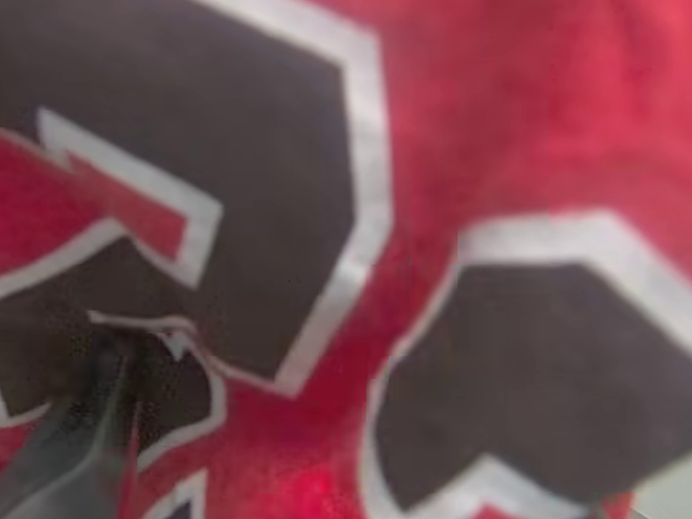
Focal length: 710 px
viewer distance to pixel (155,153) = 6 cm
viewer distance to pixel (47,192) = 7 cm
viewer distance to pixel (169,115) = 6 cm
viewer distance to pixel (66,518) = 7 cm
